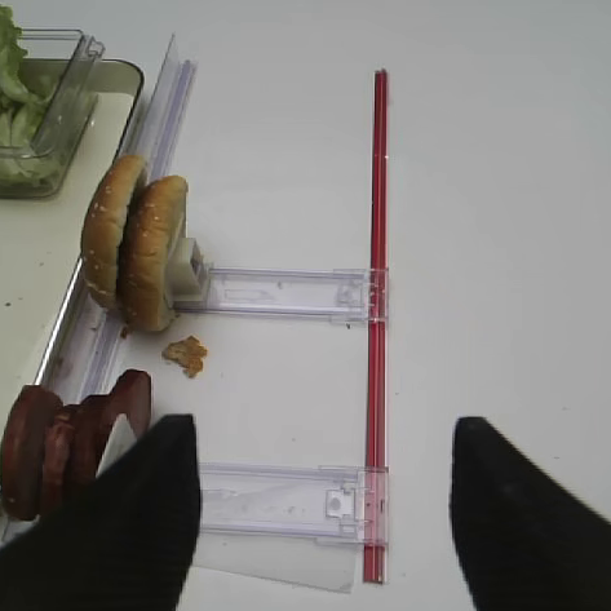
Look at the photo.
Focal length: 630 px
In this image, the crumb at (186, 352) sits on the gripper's left.
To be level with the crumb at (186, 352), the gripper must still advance 24 cm.
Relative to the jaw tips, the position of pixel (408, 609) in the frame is lower.
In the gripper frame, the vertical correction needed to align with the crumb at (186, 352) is 10 cm down.
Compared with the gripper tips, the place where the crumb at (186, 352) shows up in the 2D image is higher.
